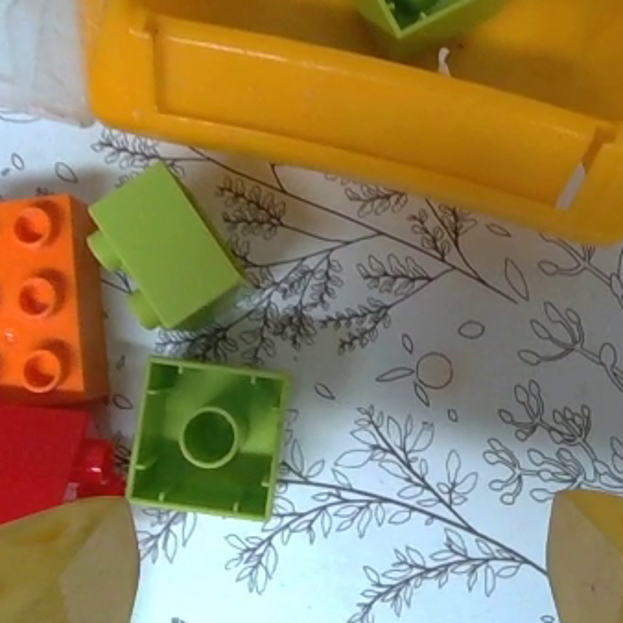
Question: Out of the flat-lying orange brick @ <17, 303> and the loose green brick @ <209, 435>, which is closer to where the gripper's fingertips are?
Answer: loose green brick

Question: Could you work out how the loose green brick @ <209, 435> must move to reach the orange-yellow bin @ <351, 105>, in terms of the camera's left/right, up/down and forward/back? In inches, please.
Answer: right 1.3; up 2.8; back 0.6

